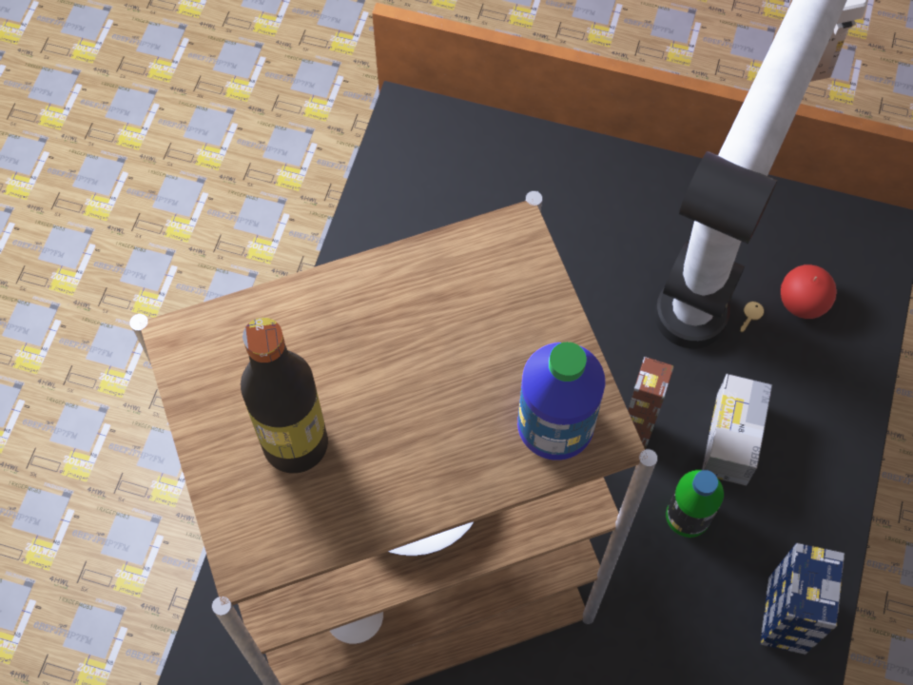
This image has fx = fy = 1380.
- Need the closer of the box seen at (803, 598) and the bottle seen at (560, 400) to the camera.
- the bottle
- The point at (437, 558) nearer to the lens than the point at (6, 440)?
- yes
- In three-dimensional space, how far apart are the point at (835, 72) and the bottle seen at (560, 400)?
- 2.12 m
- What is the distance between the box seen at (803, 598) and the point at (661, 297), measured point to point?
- 0.50 m
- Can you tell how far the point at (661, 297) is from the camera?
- 1.97 m
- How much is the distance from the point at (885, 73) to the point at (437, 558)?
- 2.04 m
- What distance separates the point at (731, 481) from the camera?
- 1.89 m
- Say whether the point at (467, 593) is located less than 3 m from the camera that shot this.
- yes
